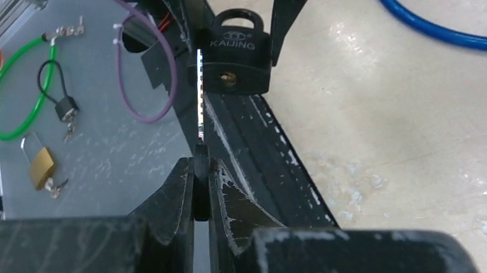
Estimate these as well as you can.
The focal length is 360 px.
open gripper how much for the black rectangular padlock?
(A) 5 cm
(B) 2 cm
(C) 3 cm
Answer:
A
